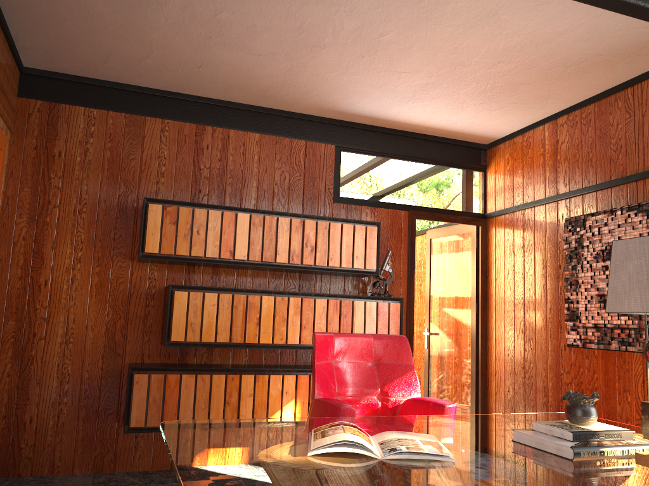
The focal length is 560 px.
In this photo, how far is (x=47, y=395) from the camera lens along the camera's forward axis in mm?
3511

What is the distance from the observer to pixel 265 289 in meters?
4.06

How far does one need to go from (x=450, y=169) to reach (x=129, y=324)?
9.24 feet

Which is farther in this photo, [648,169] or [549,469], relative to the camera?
[648,169]

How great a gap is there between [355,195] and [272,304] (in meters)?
1.19

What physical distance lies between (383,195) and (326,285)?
888 mm

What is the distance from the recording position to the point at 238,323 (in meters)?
3.65

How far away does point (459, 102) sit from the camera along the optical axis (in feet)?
13.0

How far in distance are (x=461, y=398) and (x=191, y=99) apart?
3.25 metres

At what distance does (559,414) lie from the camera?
257 centimetres

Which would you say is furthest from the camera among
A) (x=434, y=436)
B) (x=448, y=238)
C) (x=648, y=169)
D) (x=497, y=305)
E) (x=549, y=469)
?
(x=448, y=238)

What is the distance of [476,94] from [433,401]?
84.4 inches

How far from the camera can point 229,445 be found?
1698mm

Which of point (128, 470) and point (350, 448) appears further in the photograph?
point (128, 470)

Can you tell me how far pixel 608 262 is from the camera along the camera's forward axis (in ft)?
11.4

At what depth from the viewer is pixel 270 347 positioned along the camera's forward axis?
372 cm

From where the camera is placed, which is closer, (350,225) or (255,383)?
(255,383)

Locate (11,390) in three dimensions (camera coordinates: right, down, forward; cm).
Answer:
(-192, 90, 345)

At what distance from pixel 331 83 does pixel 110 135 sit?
1538mm

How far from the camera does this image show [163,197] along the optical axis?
12.8ft

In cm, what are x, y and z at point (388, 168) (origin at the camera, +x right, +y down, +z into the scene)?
(51, -61, 454)

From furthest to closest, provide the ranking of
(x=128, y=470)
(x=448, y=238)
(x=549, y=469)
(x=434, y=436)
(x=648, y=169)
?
(x=448, y=238) > (x=128, y=470) > (x=648, y=169) > (x=434, y=436) > (x=549, y=469)

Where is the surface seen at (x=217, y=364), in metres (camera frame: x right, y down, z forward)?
(-0.73, 0.83, 3.81)
